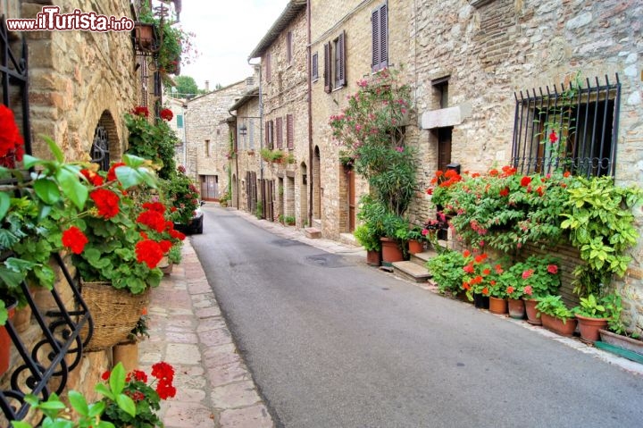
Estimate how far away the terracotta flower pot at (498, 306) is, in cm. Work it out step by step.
Edge pixels: (489, 305), (507, 305)
Physical size ≈ 24.2 cm
Size in pixels = 507 - 489 = 18 px
Focal length ≈ 500 px
Distance = focal length * physical size / size in pixels = 500 * 24.2 / 18 = 672.2 cm
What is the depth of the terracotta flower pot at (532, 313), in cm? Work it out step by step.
Edge pixels: (530, 298), (535, 325)
Physical size ≈ 33.2 cm
Size in pixels = sqrt((535 - 530)^2 + (325 - 298)^2) = 27 px
Distance = focal length * physical size / size in pixels = 500 * 33.2 / 27 = 614.8 cm
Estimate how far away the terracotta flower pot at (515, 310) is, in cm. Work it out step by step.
Edge pixels: (516, 299), (516, 319)
Physical size ≈ 25.4 cm
Size in pixels = 319 - 299 = 20 px
Distance = focal length * physical size / size in pixels = 500 * 25.4 / 20 = 635.0 cm
